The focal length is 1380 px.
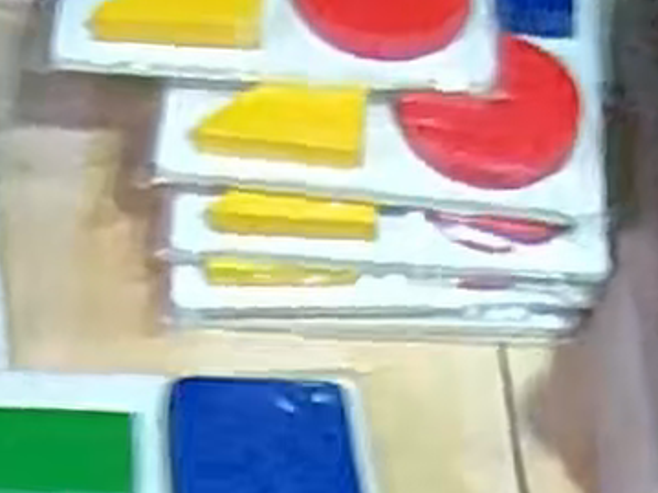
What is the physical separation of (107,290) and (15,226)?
0.201ft

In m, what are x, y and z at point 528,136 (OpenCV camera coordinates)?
(0.092, -0.051, 0.641)

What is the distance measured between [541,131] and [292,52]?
0.121m

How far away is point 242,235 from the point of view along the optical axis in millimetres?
646

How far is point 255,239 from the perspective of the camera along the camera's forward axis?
64.7 cm

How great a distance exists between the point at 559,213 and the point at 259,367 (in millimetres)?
159

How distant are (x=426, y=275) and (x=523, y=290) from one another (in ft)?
0.155

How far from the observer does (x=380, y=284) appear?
0.655 meters

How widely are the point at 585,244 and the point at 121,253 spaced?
0.228 meters

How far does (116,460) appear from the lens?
595 mm

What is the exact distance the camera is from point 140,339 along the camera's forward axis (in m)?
0.664

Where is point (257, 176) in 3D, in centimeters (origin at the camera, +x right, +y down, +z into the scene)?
(-3.3, -3.2, 63.9)

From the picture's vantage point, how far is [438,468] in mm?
658

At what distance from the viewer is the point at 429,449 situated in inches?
26.20

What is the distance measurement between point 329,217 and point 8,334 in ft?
0.545

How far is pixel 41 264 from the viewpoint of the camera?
68.6 centimetres

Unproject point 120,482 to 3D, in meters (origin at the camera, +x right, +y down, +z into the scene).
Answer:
(-0.090, 0.102, 0.590)

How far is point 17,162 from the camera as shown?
0.714 meters
